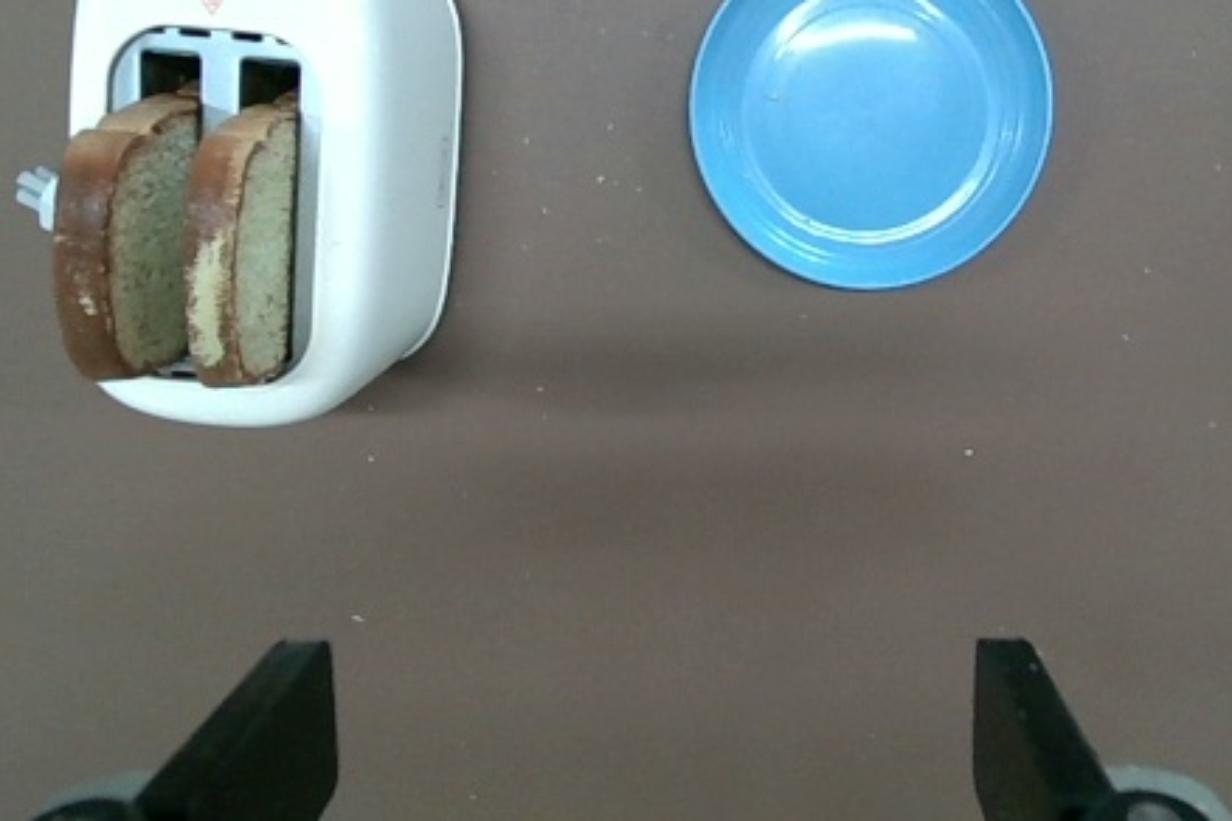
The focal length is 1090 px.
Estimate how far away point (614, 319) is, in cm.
63.3
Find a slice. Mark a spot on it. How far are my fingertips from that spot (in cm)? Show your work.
Where the fingertips would meet: at (658, 663), depth ≈ 16.4 cm
Slice: at (119, 195), depth ≈ 39.5 cm
Forward = object depth - fingertip depth = 39.5 - 16.4 = 23.1 cm
Right of the fingertips ≈ -21.1 cm
Down from the fingertips ≈ -8.3 cm
Total distance = √(forward² + right² + down²) = √(23.1² + (-21.1)² + (-8.3)²) = 32.4 cm
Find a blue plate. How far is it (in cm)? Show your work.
Position in the image: (870, 77)
Opposite edges: (690, 106), (1050, 106)
Apparent span = 1050 - 690 = 360 px
Physical span ≈ 19.7 cm
Depth = focal length · physical span / apparent span = 1090 · 19.7 / 360 = 59.6 cm
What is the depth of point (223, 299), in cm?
39.9
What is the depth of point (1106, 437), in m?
0.650
